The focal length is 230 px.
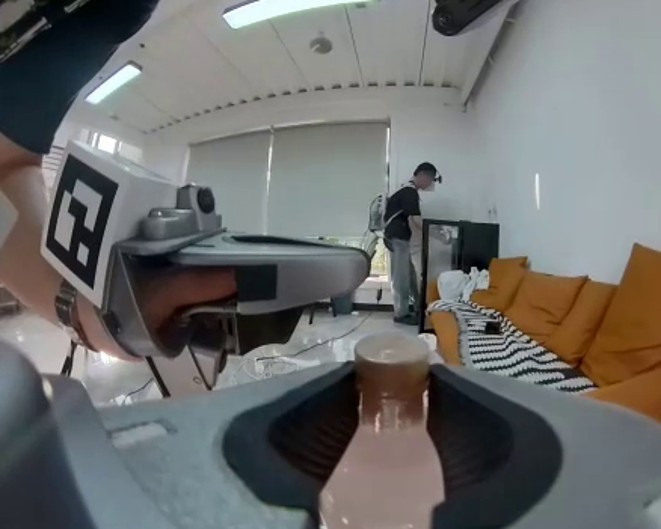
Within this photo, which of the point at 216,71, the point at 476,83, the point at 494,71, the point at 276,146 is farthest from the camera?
the point at 276,146

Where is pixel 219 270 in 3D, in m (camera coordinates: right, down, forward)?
(-0.056, 0.003, 0.115)

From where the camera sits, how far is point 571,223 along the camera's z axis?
78.0 centimetres

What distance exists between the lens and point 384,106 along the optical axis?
8.789 feet

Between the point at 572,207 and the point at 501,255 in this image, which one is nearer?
the point at 572,207

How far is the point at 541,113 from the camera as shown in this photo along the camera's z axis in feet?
2.999

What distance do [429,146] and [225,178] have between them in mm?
3250

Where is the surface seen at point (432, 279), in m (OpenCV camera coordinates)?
(0.922, 0.147, 1.926)

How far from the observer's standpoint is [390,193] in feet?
9.153

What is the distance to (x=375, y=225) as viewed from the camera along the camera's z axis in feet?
8.025

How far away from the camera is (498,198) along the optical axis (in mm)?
1710

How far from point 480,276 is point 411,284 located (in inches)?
33.28

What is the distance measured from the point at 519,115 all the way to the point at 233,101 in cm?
384.9

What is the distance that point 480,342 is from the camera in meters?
0.884

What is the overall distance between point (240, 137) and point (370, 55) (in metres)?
2.484

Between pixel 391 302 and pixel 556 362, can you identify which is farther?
pixel 391 302

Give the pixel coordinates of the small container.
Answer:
(388, 475)

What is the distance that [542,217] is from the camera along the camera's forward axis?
3.447 ft
